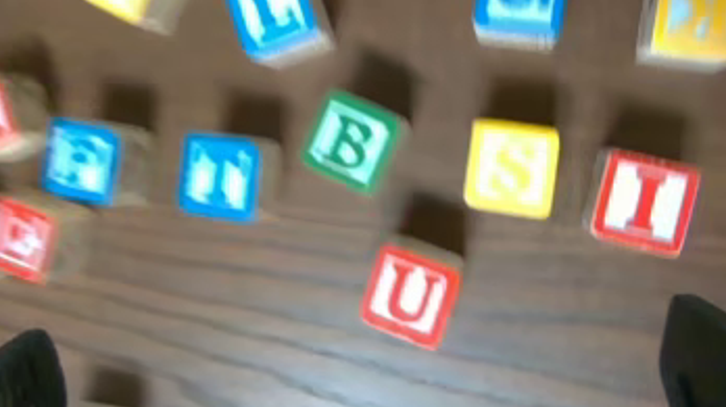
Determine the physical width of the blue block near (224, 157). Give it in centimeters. about 3 centimeters
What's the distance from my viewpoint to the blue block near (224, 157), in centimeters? about 26 centimeters
